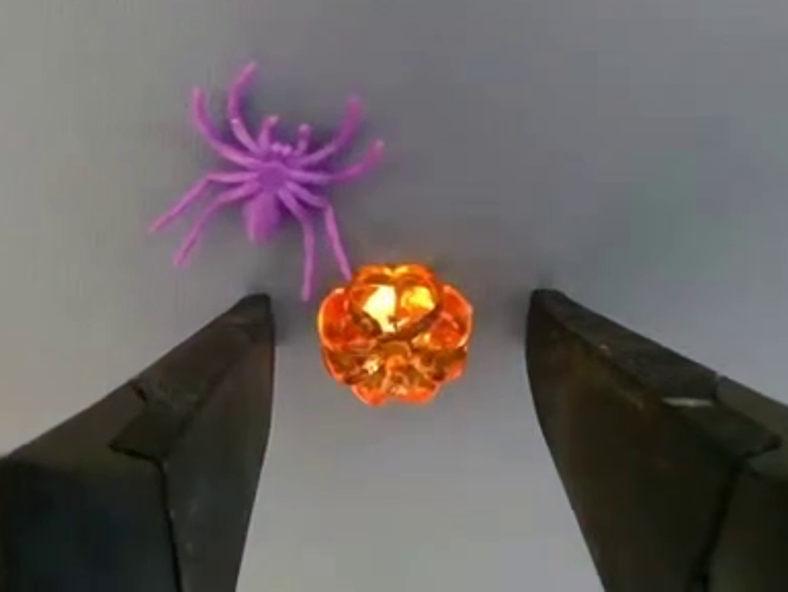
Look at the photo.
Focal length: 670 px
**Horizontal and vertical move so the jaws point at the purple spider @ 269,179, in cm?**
left: 1.9, up: 3.0

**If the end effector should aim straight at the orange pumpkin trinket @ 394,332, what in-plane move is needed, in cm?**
left: 0.2, up: 0.7

